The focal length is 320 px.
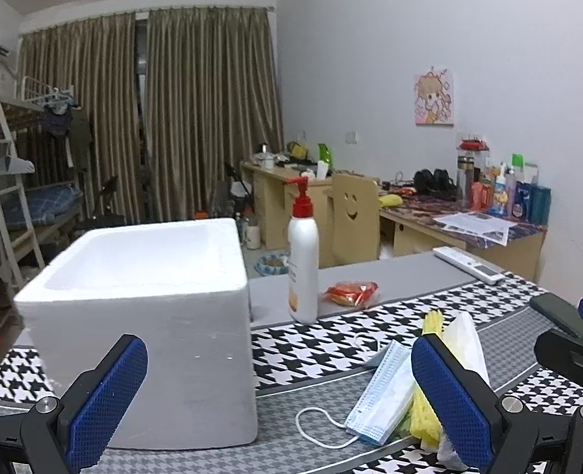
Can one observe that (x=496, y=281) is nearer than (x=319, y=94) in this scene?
Yes

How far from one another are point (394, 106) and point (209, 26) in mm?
2759

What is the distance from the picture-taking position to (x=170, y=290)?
185 mm

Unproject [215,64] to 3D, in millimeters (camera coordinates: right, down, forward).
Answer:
(-888, -2077, 3378)

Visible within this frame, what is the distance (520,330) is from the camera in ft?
1.24

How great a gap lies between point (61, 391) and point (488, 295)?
24.32 inches

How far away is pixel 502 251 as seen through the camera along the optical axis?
0.87 m

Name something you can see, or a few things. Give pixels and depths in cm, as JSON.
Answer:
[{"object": "white foam box", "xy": [151, 313], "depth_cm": 18.2}, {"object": "blue face mask", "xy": [380, 393], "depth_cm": 25.7}]

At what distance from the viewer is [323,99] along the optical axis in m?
2.72

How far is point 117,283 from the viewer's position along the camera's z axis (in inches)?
12.63

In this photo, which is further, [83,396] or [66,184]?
[66,184]

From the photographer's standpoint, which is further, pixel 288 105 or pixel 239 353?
pixel 288 105

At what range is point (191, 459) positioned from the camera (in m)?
0.22

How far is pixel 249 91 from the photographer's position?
11.850ft

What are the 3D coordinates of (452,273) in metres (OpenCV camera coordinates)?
(0.327, 0.073, 0.588)

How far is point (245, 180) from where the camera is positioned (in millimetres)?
3521

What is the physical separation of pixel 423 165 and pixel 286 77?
8.154 ft

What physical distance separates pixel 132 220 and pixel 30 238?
1.98 meters
